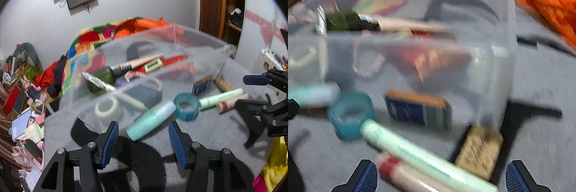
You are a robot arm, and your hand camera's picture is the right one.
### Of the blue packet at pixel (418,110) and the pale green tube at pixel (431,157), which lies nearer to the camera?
Pretty sure it's the pale green tube.

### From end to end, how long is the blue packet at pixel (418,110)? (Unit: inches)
Approximately 2.1 in.

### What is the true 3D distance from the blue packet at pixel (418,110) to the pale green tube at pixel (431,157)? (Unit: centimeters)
Around 4.1 cm, point to point.

